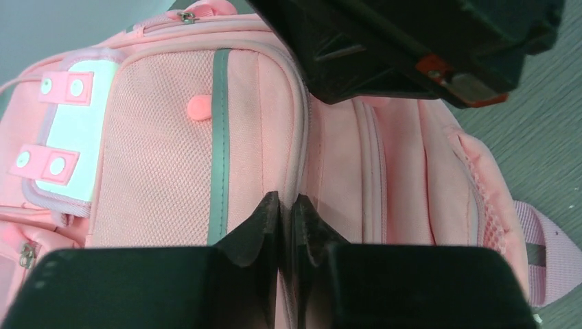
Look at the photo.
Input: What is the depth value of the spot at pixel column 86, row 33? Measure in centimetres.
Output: about 41.6 cm
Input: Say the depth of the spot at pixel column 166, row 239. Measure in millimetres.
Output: about 157 mm
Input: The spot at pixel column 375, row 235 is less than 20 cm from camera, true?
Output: yep
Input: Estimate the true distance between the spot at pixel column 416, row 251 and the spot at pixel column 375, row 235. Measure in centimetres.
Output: about 11.4 cm
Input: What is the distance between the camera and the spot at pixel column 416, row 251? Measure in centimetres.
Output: about 3.4 cm
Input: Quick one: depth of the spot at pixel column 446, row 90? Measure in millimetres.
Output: about 63 mm
